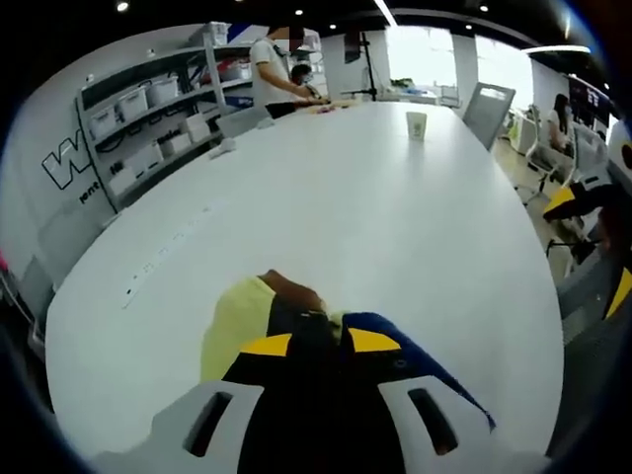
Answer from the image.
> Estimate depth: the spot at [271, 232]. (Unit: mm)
295 millimeters
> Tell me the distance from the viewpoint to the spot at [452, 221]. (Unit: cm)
25.2 centimeters
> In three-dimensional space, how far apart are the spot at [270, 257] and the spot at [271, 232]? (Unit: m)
0.050 meters
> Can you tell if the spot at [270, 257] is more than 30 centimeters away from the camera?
No
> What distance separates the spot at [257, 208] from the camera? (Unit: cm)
35.4 centimeters
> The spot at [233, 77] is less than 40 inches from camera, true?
No
